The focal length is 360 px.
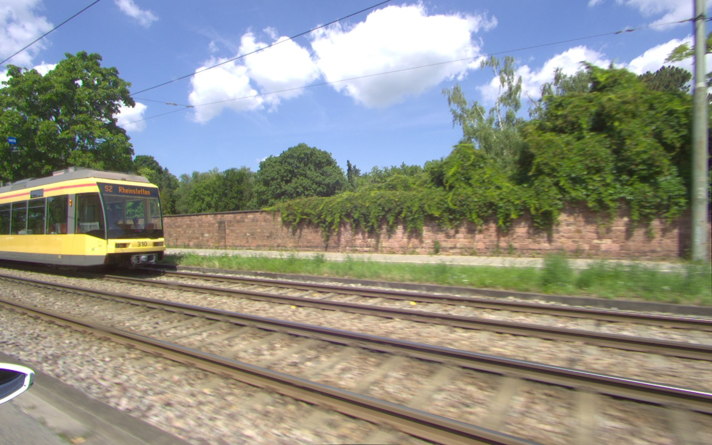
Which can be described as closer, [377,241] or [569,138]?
[569,138]

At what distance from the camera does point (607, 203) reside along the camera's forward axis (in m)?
11.6

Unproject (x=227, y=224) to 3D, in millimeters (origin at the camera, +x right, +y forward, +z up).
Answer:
(-7447, 21058, 235)

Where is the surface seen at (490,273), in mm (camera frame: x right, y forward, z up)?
(3021, 8177, -949)

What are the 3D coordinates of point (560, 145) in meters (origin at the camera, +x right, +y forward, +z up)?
(6.93, 12.33, 2.72)

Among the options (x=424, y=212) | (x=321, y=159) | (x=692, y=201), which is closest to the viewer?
(x=692, y=201)

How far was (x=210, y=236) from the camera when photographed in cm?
2188

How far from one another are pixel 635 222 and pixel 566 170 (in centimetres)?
252

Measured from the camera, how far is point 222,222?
21.1 m

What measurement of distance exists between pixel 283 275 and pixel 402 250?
6.22 meters

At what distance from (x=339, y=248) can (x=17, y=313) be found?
11338mm

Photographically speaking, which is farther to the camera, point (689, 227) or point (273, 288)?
point (689, 227)

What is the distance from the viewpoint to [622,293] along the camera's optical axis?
6.72 meters

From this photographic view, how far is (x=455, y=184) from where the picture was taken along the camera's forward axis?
1433 cm

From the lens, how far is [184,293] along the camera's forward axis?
28.6 feet

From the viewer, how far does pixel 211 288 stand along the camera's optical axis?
8.79 meters

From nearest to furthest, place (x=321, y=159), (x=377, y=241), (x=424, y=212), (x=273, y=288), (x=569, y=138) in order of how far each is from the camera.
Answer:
(x=273, y=288) < (x=569, y=138) < (x=424, y=212) < (x=377, y=241) < (x=321, y=159)

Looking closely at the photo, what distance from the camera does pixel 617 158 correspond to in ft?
38.0

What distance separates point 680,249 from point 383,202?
981 centimetres

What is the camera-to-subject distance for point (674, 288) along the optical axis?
21.0 ft

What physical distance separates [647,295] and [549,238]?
6.49 metres

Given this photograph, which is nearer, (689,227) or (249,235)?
(689,227)

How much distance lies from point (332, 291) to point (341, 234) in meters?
8.08
